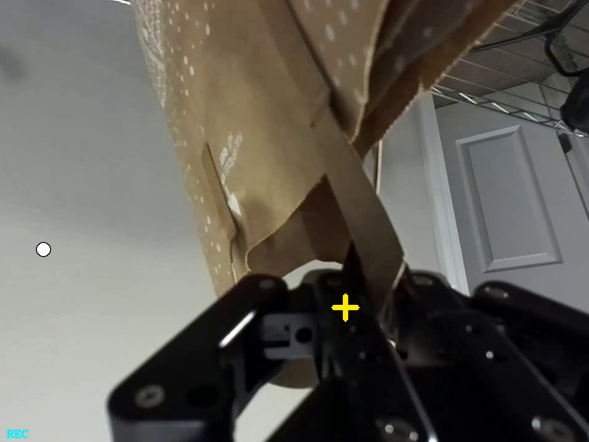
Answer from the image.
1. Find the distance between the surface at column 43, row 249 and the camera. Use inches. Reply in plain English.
The surface at column 43, row 249 appears at a camera distance of 20.3 inches.
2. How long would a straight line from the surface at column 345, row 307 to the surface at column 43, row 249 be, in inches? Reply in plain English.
The vector from the surface at column 345, row 307 to the surface at column 43, row 249 has a length of 19.9 inches.
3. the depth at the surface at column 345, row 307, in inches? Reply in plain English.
The photo places the surface at column 345, row 307 at a depth of 4.4 inches.
